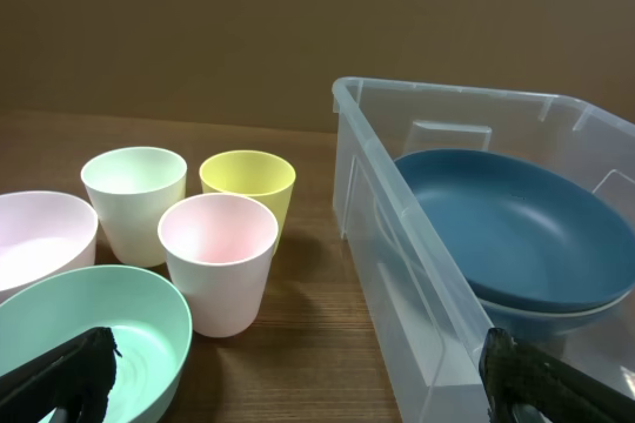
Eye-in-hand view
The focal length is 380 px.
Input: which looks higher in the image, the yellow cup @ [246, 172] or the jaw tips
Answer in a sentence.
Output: The yellow cup @ [246, 172] is higher in the image.
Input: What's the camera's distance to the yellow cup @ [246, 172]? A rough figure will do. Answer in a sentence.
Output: It's 34 centimetres away.
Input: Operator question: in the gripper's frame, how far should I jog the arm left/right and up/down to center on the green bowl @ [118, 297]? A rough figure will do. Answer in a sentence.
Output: Move 13 centimetres left and 10 centimetres down.
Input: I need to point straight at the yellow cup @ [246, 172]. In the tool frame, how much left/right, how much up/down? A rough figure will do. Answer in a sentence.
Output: You'd move 5 centimetres left and 5 centimetres down.
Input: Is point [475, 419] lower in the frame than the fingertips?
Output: Yes.
